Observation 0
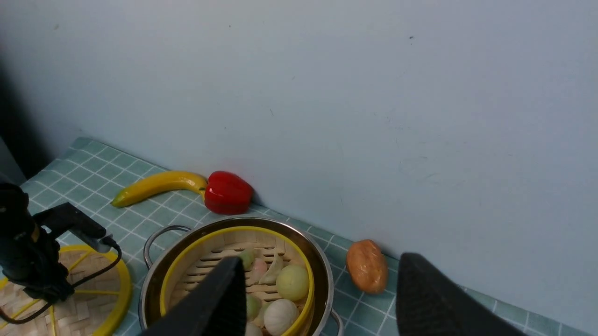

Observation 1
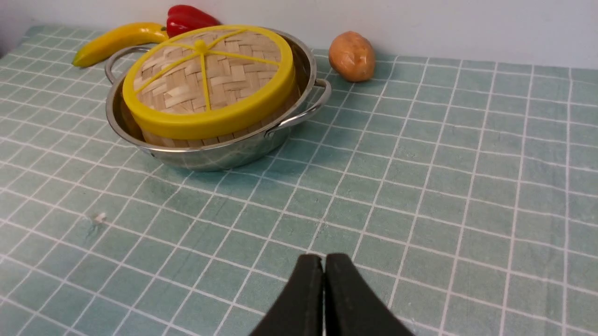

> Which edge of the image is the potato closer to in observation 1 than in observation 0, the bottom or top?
Top
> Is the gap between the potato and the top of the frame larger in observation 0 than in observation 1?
Yes
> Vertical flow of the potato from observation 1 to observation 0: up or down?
Down
